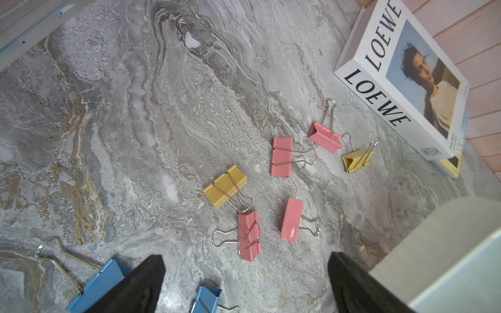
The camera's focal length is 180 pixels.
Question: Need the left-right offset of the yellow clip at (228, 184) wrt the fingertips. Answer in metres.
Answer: 0.021 m left.

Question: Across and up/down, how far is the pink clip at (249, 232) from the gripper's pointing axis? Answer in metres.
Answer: 0.004 m right; 0.072 m down.

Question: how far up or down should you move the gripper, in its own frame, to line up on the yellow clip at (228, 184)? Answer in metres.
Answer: 0.030 m down.

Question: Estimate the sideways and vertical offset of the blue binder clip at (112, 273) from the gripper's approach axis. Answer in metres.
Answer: 0.129 m left; 0.079 m down.

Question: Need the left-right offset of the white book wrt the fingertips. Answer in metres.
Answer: 0.248 m right.

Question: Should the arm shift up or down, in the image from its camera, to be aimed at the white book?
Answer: Up.

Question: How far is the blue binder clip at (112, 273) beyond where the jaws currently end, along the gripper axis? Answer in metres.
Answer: 0.043 m.

